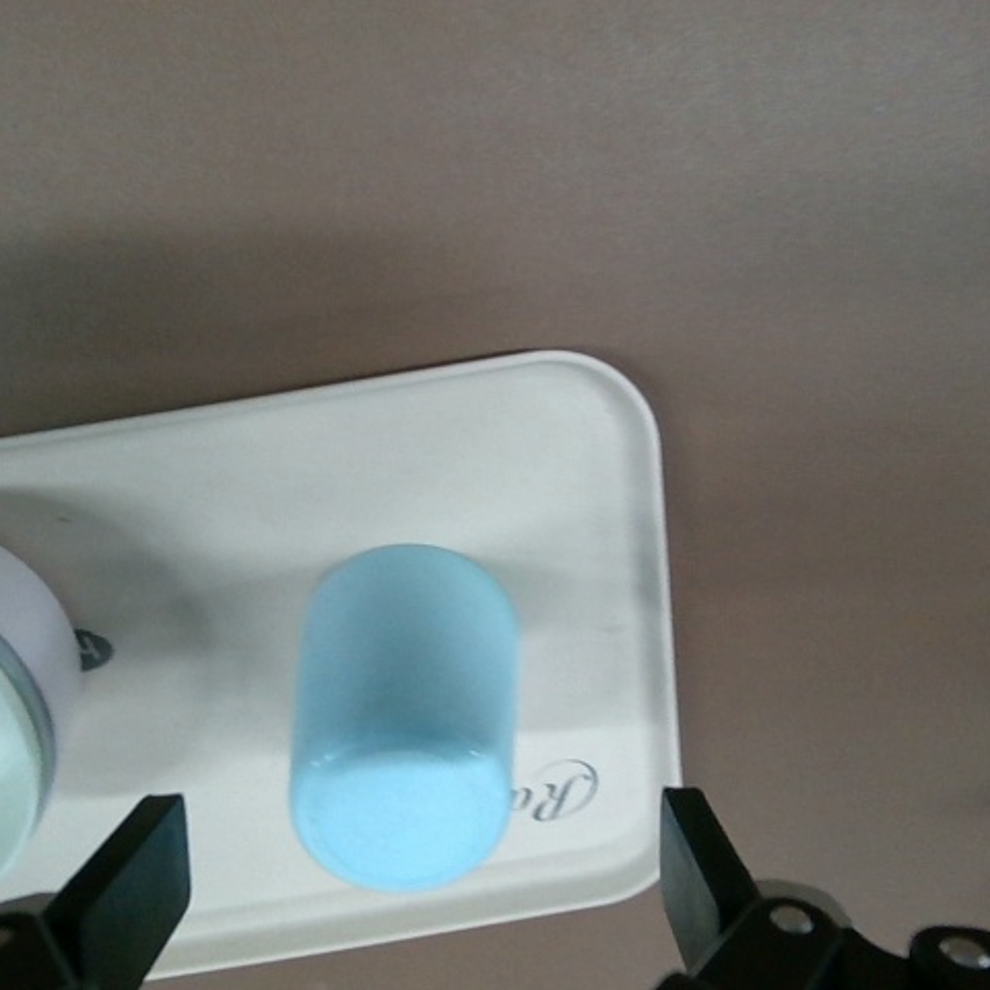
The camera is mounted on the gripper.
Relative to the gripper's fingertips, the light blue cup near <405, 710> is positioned 0.01 m to the left, 0.01 m up and 0.03 m forward.
